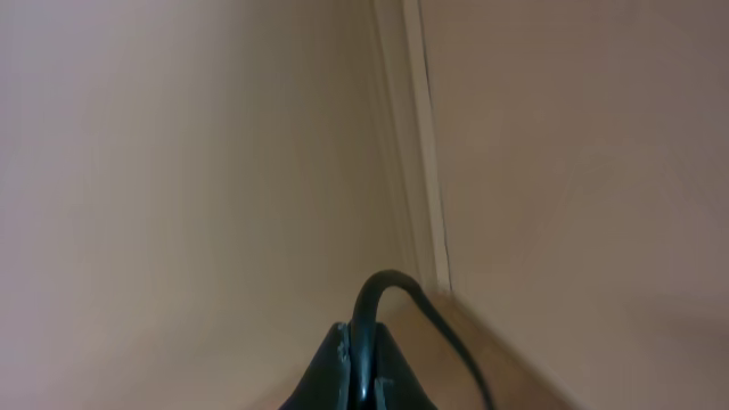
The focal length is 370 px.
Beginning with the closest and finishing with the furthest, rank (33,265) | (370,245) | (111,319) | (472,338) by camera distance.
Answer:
1. (33,265)
2. (111,319)
3. (370,245)
4. (472,338)

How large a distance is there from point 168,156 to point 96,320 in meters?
0.189

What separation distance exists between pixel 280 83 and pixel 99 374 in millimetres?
373

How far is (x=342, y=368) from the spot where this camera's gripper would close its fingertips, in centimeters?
2.7

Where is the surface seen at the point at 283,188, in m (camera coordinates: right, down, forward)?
(-0.088, -0.018, 0.420)

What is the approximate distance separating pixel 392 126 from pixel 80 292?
0.372 metres

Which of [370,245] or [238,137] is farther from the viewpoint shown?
[370,245]

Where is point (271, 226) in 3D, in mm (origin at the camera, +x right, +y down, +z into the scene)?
(-104, 26, 432)

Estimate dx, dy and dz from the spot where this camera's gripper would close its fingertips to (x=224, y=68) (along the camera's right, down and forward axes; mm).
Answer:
(-128, -162, 251)

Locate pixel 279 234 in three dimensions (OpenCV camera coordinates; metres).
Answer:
(-0.097, 0.036, 0.441)

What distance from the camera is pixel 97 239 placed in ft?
1.132

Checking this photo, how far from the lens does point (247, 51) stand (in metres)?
0.348

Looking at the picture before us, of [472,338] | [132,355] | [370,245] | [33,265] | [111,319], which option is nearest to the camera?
[33,265]

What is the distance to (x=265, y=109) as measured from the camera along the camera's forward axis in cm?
37.8

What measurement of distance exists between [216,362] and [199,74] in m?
0.356

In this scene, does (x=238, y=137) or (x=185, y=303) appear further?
(x=185, y=303)

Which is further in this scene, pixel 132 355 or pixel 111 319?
pixel 132 355

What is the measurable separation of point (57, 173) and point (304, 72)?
237 mm

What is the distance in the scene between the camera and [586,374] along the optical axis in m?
0.368

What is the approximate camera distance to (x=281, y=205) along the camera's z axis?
0.428m

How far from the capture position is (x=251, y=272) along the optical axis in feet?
1.458

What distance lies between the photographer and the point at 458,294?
0.556 metres

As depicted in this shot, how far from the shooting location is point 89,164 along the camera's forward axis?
0.317m

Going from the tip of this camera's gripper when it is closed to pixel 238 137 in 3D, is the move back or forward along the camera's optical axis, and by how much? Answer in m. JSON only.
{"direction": "forward", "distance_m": 0.281}

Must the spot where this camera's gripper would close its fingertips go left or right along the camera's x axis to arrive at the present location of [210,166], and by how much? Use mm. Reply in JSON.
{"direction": "left", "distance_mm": 152}

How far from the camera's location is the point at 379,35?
399 millimetres

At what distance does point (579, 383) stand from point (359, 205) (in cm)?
31.4
